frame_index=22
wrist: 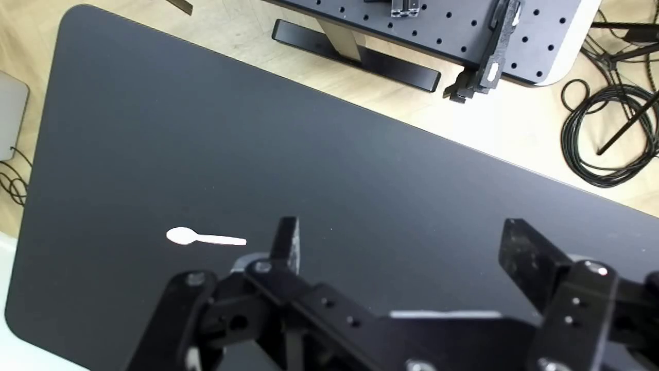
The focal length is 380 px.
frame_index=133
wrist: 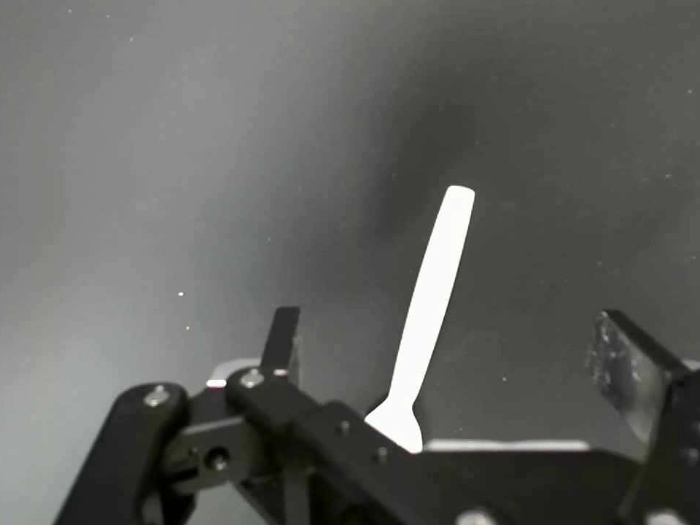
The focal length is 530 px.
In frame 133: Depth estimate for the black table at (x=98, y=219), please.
20.4 centimetres
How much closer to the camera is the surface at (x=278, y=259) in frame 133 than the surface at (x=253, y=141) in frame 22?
45.3 centimetres
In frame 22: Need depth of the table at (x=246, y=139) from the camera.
66.2 centimetres
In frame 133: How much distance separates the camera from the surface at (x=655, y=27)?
17.3 centimetres
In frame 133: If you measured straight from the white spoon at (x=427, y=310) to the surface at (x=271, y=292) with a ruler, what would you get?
6.2 centimetres
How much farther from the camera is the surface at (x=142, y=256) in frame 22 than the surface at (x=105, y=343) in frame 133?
50.1 centimetres
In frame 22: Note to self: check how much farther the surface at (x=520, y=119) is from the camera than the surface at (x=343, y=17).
79.4 centimetres
